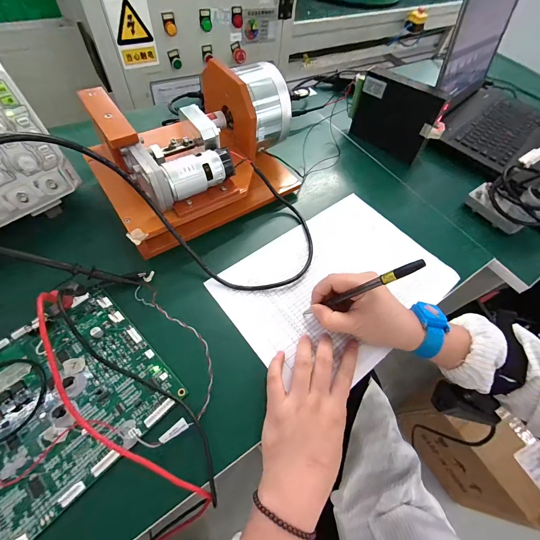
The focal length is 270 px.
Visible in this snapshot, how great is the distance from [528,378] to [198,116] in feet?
1.562

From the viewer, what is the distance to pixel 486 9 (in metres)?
0.489

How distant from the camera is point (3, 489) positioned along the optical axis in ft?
0.780

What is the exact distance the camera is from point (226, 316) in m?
0.331

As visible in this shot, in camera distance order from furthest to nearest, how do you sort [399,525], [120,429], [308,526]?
[399,525], [120,429], [308,526]

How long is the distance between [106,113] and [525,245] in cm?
65.3

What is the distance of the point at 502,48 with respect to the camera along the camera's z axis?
1545 millimetres

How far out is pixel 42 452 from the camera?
249 mm

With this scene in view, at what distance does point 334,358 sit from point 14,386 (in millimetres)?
338

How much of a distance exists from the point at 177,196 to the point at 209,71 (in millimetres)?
211

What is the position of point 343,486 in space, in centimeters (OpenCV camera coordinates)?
(11.1, 32.5, 40.8)

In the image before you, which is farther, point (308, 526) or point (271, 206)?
point (271, 206)

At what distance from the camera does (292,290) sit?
0.362m

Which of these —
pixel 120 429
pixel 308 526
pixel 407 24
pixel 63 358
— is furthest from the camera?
pixel 407 24

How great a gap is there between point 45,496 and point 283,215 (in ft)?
1.354

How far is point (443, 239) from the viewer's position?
0.500 metres

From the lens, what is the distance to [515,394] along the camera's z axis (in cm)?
28.9

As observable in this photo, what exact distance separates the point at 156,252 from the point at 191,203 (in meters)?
0.077

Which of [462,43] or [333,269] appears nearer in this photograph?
[333,269]

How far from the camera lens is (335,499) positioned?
394mm

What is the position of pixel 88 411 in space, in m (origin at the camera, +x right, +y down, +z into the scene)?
(-0.179, 0.139, 0.268)

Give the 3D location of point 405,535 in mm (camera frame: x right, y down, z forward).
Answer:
(176, 345, 353)

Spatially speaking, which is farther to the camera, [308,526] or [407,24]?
[407,24]
